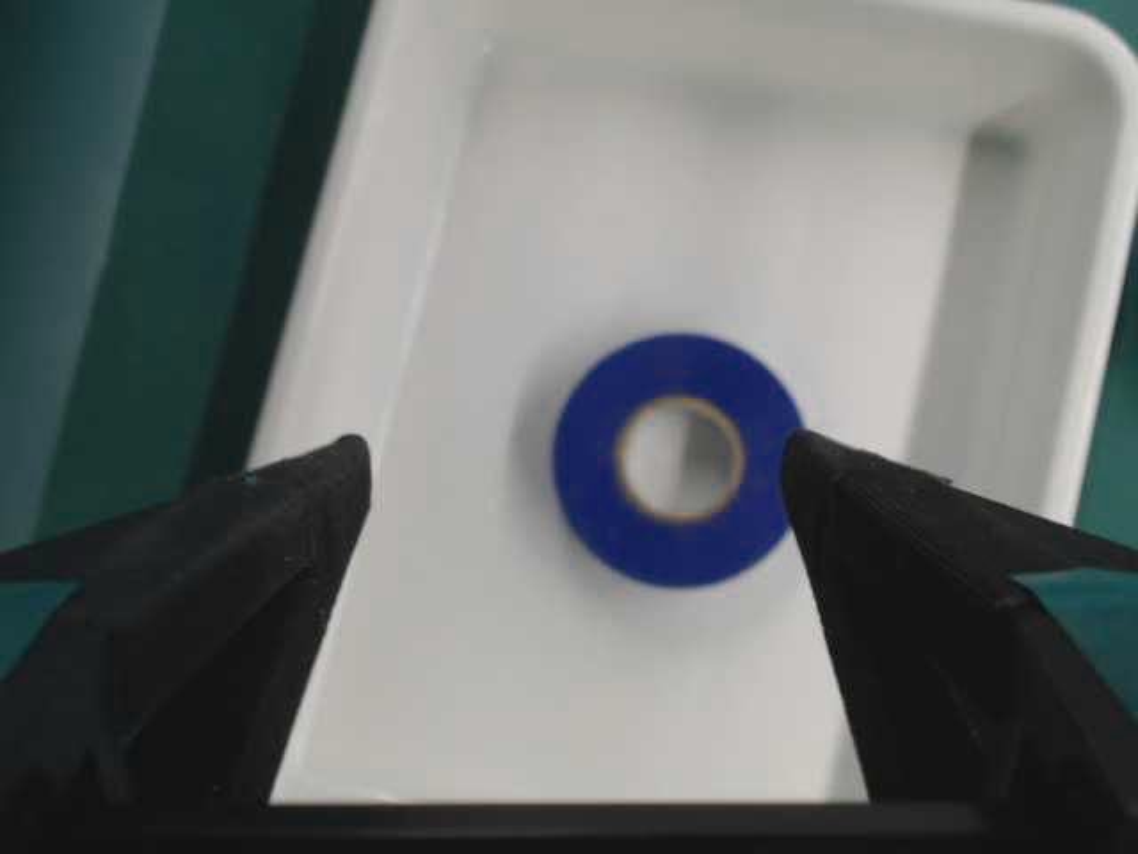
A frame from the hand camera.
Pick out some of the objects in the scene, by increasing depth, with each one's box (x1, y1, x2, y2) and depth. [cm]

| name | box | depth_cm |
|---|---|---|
| blue tape roll | [553, 334, 802, 587] | 32.7 |
| white plastic tray | [254, 0, 1138, 801] | 35.2 |

